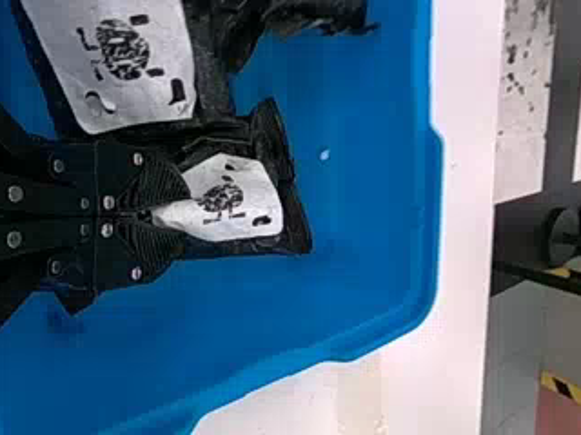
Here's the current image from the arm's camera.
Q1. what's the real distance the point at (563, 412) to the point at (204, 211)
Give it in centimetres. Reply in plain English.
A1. The distance from the point at (563, 412) to the point at (204, 211) is 324.0 cm.

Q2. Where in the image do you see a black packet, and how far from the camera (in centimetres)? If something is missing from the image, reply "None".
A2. (233, 202), 18.8 cm

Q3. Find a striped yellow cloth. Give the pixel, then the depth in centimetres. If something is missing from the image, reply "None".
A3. None

